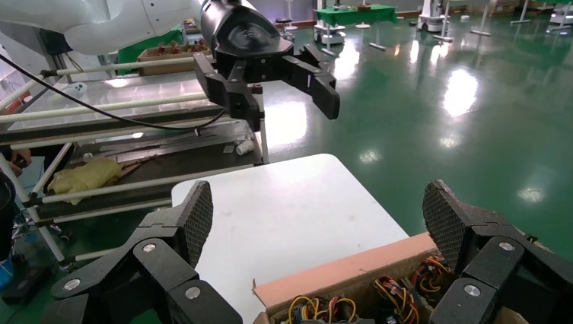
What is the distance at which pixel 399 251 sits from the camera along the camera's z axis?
1.495ft

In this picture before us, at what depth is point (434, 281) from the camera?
0.430 metres

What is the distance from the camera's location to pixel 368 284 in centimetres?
41.5

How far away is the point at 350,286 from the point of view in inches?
16.08

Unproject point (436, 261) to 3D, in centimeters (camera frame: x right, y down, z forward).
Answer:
(19.2, 12.7, 41.5)

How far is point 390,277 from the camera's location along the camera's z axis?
42.4 cm

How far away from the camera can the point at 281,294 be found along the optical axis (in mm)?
401

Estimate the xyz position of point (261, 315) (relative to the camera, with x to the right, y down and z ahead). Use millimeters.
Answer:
(-29, 178, 379)

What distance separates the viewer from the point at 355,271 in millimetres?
424

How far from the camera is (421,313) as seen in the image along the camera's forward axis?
15.26 inches

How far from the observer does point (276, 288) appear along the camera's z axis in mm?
414
